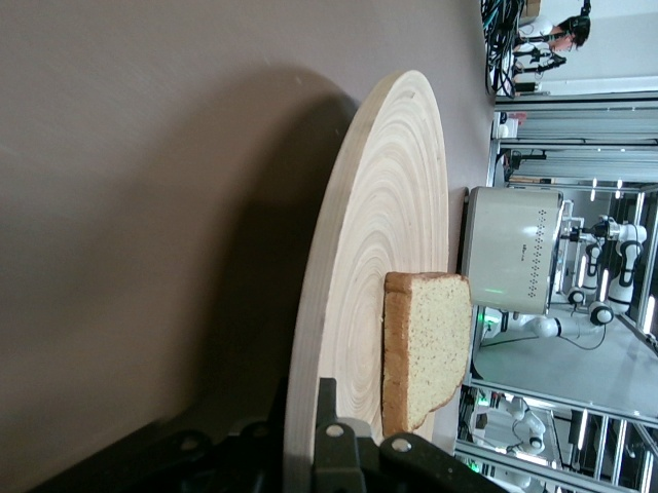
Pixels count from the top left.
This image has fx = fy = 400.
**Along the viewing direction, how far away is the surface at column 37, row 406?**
90 millimetres

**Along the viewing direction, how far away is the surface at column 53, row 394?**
93 millimetres

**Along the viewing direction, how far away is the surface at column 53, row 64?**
85 millimetres

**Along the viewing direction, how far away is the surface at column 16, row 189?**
81 millimetres

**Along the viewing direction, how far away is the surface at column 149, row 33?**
105 millimetres

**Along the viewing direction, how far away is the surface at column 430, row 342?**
309 millimetres

